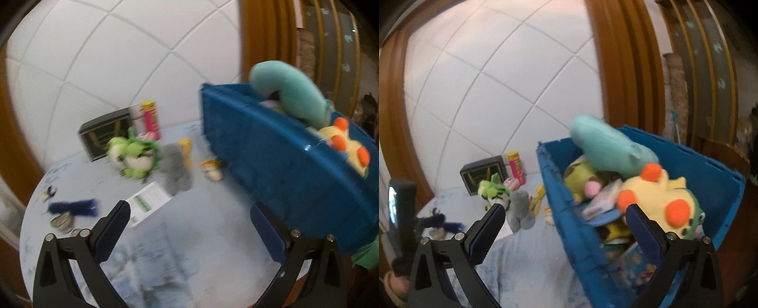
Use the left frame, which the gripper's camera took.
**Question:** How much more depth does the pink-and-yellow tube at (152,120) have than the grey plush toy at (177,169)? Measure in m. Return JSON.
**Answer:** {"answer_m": 0.183}

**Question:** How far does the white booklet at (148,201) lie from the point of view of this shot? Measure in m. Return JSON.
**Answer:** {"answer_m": 0.445}

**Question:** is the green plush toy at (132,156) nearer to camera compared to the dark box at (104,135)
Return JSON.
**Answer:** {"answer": true}

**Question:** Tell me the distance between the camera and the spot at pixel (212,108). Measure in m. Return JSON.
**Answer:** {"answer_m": 0.389}

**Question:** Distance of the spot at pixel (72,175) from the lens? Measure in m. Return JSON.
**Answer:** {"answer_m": 0.569}

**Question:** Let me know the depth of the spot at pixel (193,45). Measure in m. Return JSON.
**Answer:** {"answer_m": 0.609}

